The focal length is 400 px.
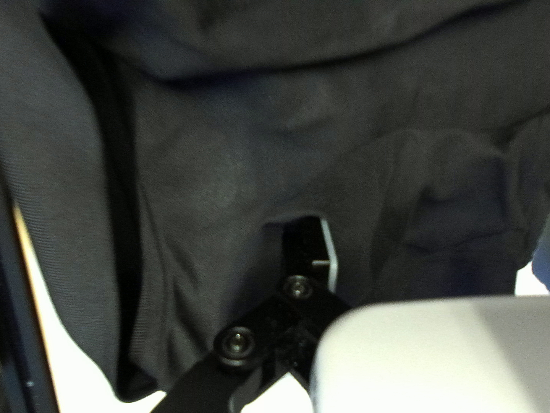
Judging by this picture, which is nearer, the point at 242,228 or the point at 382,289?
the point at 242,228

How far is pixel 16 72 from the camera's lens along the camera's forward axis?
0.432 feet

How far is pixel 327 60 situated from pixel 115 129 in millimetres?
90

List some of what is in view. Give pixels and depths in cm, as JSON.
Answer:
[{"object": "black t-shirt", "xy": [337, 153], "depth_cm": 18.4}]

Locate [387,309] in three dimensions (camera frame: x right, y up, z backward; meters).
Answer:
(0.021, -0.019, -0.076)

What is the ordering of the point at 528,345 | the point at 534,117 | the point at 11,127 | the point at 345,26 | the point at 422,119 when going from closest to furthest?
1. the point at 528,345
2. the point at 11,127
3. the point at 345,26
4. the point at 422,119
5. the point at 534,117

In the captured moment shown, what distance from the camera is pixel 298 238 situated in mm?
128

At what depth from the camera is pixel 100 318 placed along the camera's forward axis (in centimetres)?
15.9

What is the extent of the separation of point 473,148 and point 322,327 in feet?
0.500

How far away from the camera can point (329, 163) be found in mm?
186

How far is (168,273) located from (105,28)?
9.9cm

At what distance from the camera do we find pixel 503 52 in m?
0.200

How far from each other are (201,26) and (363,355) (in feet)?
0.402

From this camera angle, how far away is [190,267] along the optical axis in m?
0.178

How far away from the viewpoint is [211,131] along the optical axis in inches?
6.63

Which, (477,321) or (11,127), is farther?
(11,127)

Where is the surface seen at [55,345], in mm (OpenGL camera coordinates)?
(-111, -70, -201)

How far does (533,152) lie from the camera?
0.218 metres
